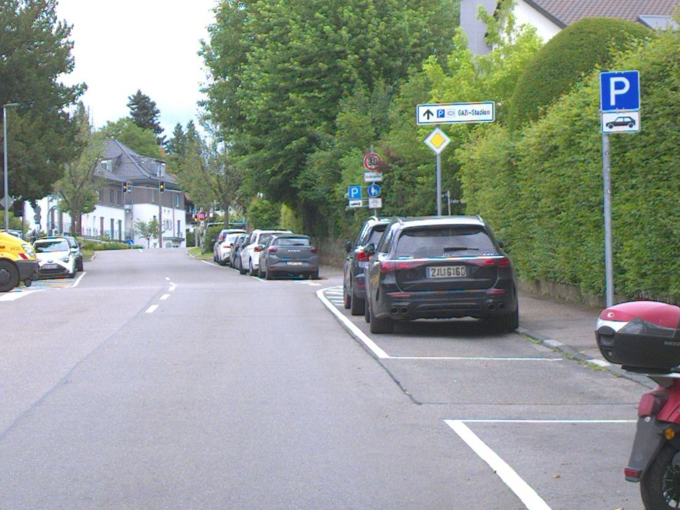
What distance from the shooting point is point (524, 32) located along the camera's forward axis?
78.7m

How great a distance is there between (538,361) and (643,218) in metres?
6.25

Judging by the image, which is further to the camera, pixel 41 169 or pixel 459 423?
pixel 41 169

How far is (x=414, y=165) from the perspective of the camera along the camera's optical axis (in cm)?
6900

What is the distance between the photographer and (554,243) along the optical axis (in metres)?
37.3

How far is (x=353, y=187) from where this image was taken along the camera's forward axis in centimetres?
7700

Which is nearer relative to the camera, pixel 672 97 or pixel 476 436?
pixel 476 436

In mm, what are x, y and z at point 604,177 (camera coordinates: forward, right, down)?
(29900, 3710, -1075)

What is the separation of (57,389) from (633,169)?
11.7m

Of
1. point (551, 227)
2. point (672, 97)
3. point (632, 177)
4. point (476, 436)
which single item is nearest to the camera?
point (476, 436)

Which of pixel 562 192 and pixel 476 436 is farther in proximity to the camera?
pixel 562 192

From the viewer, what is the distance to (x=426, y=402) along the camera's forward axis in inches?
673

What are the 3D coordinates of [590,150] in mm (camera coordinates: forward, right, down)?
(30894, 3638, -1511)

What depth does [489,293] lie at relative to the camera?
26535 millimetres

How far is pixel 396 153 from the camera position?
69.5 m

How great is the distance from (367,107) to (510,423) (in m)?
63.1

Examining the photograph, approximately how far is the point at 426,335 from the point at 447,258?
46.1 inches

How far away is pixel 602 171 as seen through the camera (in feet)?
99.6

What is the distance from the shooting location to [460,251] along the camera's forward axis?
86.9 ft

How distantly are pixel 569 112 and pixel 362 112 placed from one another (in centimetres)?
4155

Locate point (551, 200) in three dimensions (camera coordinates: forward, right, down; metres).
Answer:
(36.37, 3.62, -0.93)

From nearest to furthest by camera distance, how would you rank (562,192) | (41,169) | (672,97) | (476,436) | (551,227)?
(476,436) < (672,97) < (562,192) < (551,227) < (41,169)

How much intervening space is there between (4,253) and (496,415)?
3502cm
